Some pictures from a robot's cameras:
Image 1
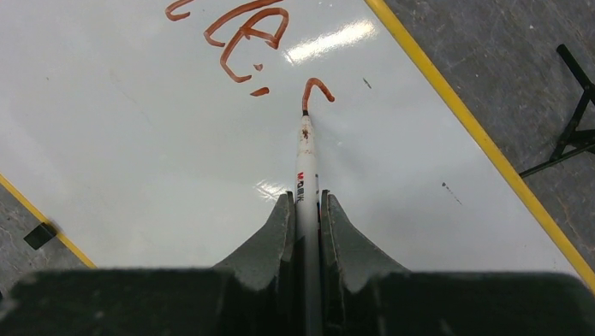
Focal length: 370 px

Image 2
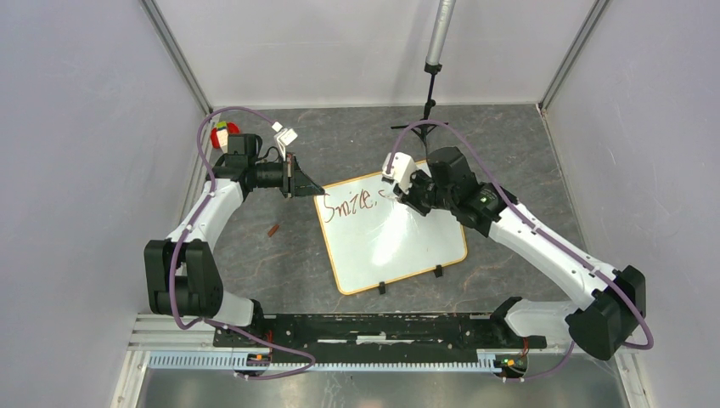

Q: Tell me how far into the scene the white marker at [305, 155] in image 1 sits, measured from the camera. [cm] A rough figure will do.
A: 16 cm
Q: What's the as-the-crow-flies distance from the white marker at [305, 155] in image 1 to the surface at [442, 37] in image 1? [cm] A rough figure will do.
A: 30 cm
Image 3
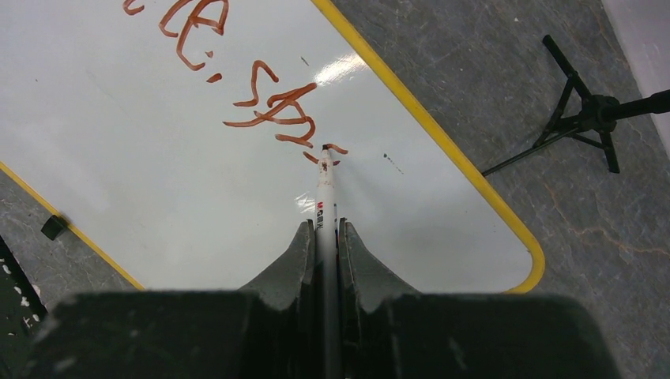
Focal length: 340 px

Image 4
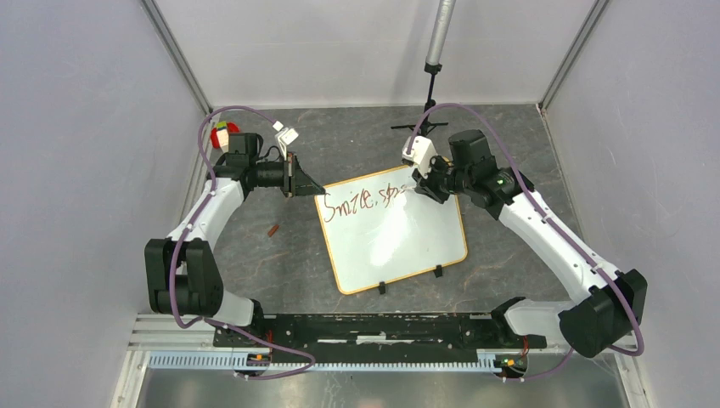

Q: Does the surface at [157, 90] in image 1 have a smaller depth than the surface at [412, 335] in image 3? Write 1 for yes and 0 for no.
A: 0
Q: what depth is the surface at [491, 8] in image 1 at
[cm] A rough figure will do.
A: 40 cm
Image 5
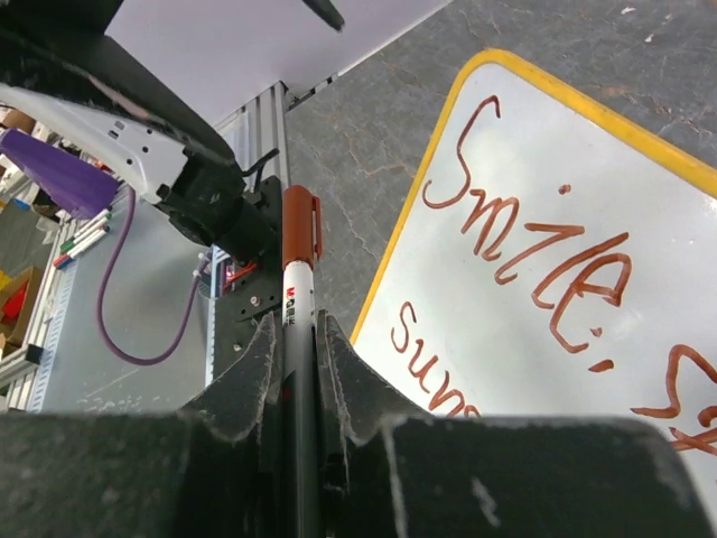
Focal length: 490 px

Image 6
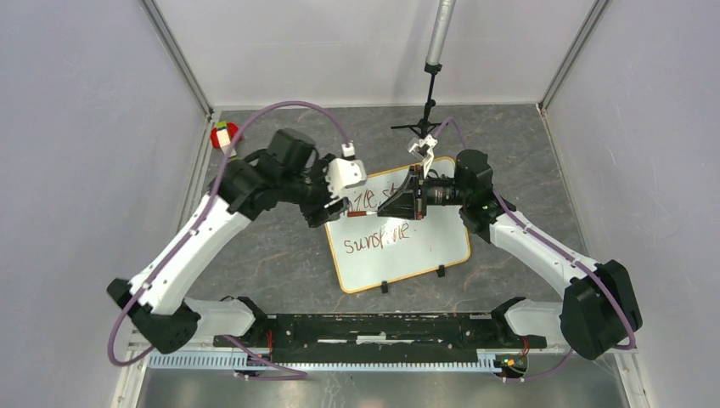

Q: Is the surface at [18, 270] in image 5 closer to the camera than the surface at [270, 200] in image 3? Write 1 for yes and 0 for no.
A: 0
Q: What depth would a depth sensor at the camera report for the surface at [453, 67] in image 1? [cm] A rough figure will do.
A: 39 cm
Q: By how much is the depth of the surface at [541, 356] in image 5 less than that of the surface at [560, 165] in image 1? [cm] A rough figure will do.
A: 20 cm
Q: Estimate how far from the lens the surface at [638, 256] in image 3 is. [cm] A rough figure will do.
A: 43 cm
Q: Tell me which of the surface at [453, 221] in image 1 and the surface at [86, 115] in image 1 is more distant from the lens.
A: the surface at [86, 115] in image 1
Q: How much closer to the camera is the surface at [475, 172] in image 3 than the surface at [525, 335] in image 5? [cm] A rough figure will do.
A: 5 cm
